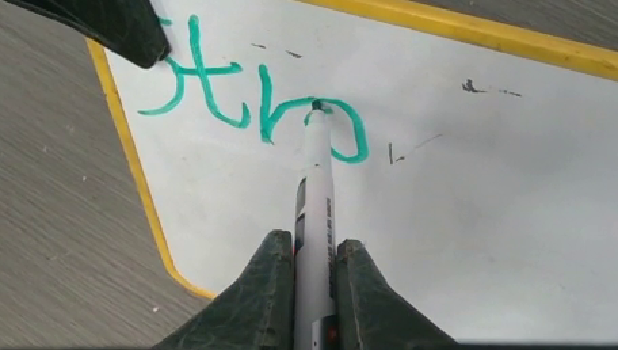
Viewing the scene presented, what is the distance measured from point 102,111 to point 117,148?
0.03 meters

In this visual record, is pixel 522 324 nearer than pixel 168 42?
No

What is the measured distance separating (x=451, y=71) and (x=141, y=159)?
0.472 feet

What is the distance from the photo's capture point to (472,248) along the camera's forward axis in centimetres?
21.0

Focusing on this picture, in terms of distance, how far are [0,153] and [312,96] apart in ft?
0.97

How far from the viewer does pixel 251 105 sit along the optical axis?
0.651ft

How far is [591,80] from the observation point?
5.60 inches

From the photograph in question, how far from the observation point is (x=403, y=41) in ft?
0.51

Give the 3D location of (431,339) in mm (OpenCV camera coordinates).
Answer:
(18, 24, 83)

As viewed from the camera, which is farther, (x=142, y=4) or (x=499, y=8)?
(x=499, y=8)

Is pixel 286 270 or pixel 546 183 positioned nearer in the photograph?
pixel 286 270

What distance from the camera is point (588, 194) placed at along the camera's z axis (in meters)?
0.17

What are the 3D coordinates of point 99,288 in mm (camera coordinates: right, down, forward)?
(-133, 72, 376)

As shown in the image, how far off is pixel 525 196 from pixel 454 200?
0.02 meters

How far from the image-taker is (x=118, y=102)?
0.23 meters

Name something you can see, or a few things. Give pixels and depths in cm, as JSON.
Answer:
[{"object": "slim white marker", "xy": [315, 187], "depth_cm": 15.0}]

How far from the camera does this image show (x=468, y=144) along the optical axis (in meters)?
0.17

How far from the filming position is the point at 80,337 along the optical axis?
379 mm
